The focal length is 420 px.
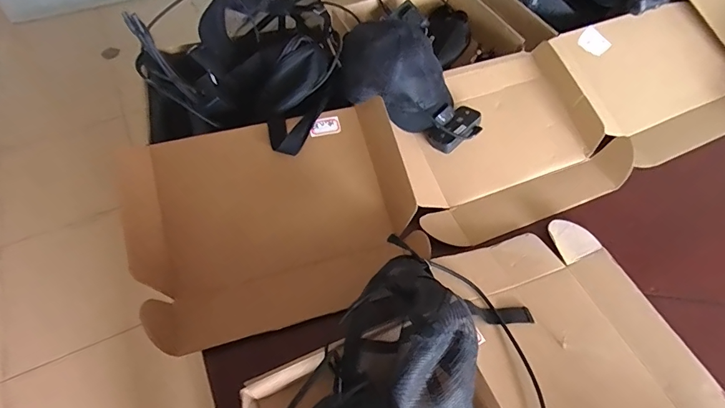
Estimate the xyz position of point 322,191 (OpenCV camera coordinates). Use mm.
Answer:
(-67, -20, 703)

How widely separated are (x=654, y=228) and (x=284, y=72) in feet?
2.295

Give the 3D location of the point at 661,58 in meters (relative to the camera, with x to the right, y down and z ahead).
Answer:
(0.665, -0.322, 0.933)

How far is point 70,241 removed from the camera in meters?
1.410

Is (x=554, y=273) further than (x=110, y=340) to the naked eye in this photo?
No

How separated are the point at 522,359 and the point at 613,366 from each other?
0.141m

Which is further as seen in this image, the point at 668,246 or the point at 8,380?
the point at 8,380

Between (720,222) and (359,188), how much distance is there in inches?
24.85

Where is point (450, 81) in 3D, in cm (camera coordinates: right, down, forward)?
(17.0, -23.6, 80.8)

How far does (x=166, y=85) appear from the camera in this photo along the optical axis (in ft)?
2.334

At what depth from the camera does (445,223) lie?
0.697 m

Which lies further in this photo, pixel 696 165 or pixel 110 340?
pixel 110 340

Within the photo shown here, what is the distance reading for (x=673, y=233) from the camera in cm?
71.6

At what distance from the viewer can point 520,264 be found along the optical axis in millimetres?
658

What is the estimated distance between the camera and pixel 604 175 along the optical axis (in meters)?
0.773

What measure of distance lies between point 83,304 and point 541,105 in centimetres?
140.1

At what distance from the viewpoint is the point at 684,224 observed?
0.728 metres

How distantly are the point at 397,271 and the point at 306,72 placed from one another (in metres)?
0.400

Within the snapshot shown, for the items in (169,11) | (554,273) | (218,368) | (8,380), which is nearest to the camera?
(218,368)

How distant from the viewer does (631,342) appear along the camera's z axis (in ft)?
1.991

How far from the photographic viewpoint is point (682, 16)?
990 mm

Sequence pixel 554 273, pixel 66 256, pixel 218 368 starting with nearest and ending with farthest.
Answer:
pixel 218 368
pixel 554 273
pixel 66 256

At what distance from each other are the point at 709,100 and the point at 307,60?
0.864m
